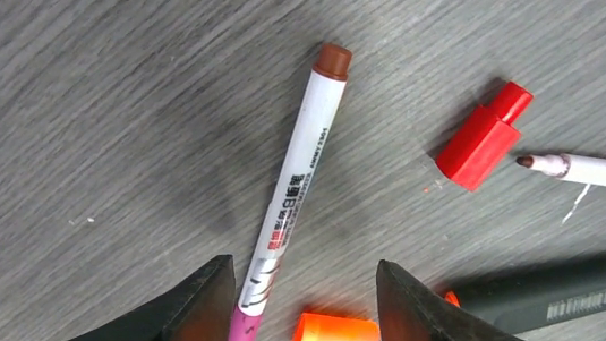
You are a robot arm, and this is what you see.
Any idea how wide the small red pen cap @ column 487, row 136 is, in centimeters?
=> 1.5 centimeters
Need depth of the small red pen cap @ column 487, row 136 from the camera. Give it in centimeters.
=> 13.3 centimeters
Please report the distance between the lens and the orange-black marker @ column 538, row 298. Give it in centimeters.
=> 17.1 centimeters
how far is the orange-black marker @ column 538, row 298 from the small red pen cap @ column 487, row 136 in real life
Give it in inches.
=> 3.0 inches
